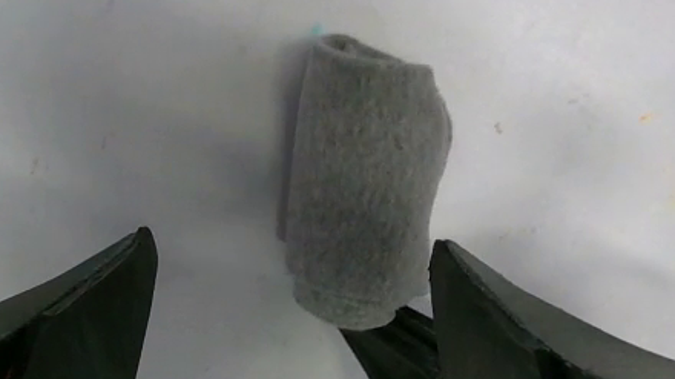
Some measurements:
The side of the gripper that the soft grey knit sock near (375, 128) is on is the right.
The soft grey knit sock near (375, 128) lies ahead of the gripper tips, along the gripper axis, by 46 mm.
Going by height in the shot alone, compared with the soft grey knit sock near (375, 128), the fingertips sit lower.
